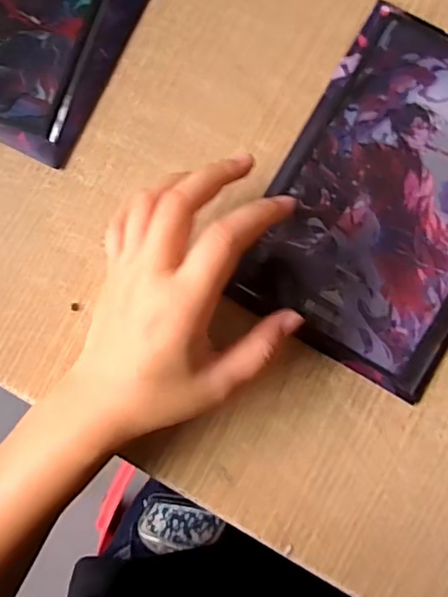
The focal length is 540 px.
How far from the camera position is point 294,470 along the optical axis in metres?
0.31

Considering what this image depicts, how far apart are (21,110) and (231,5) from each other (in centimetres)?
13.7

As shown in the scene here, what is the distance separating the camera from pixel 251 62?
0.971 feet

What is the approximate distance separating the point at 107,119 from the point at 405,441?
0.24 m

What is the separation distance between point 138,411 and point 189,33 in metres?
0.21

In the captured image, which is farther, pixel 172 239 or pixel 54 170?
pixel 54 170

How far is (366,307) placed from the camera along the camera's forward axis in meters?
0.30

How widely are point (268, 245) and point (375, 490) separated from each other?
0.459 ft

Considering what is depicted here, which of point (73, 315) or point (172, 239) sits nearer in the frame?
point (172, 239)

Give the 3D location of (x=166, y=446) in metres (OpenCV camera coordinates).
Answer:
(-0.033, 0.079, 0.303)

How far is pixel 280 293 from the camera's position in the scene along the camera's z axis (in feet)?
0.97

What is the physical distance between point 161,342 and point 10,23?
0.21m

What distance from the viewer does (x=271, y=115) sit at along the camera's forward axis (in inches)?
11.71

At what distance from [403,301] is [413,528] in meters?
0.12

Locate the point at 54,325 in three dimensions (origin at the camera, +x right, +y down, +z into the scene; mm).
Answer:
(-97, 14, 300)

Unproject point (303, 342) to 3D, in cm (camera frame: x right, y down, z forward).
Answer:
(4.2, 2.2, 30.1)

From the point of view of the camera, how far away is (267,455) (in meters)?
0.31

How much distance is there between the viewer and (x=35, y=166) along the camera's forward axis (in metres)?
0.30

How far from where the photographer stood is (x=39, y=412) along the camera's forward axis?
28.4 centimetres

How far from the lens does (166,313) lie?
23.5 centimetres
